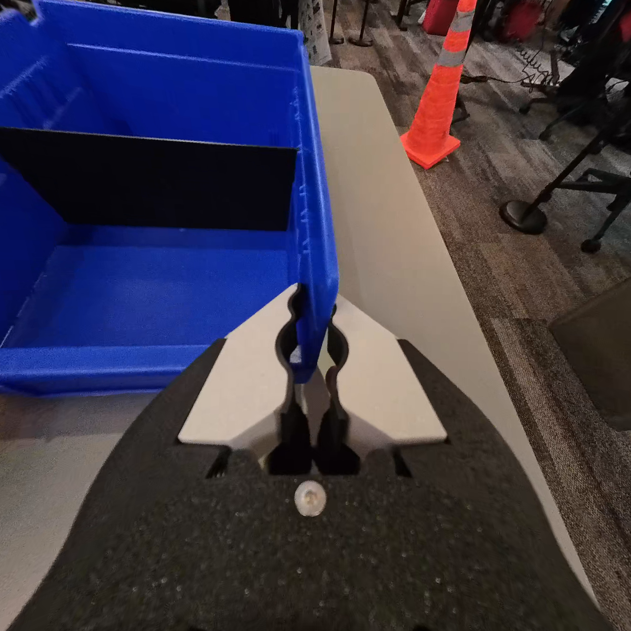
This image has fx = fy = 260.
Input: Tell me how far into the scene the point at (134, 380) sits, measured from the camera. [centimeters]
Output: About 13.0 centimeters
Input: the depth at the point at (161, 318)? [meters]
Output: About 0.191 meters
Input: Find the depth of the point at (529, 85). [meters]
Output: About 2.374 meters
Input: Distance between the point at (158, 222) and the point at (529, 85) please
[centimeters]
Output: About 357.2 centimeters
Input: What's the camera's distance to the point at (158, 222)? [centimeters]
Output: About 22.6 centimeters
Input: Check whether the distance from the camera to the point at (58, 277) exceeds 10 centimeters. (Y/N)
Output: Y
